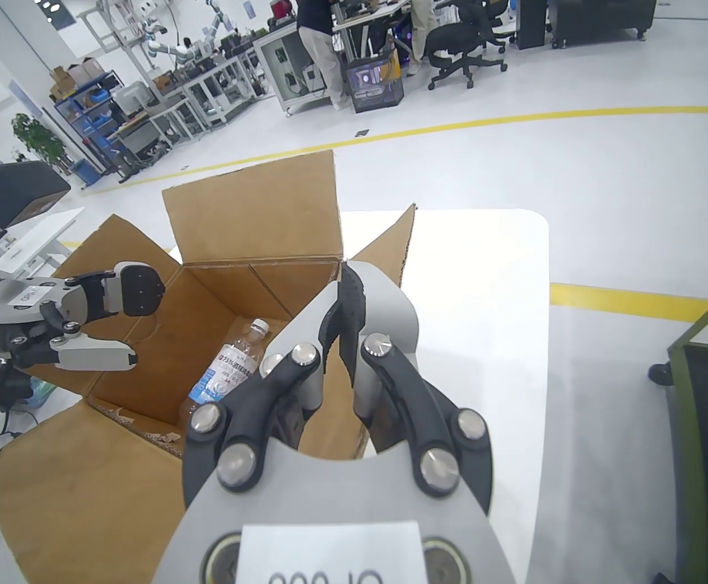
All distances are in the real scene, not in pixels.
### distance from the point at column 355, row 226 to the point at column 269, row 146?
9.5 feet

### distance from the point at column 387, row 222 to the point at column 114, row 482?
1.8 feet

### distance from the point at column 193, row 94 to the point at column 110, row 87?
5.5 feet

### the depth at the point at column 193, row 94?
12.7 feet

